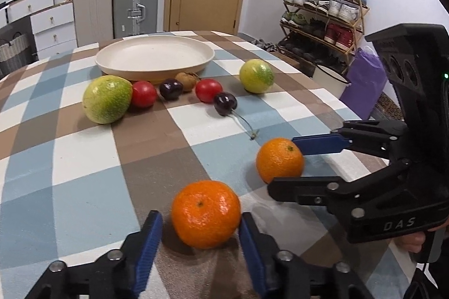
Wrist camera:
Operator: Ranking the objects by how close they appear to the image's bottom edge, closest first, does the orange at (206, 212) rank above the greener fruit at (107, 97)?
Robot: yes
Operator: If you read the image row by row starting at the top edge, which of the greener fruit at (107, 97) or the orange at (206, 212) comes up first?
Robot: the greener fruit
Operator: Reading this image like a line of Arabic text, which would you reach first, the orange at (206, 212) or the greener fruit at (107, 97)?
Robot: the orange
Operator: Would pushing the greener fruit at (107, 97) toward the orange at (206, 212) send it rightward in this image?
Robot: yes
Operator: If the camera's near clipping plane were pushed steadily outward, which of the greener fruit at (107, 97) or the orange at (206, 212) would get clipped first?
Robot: the orange
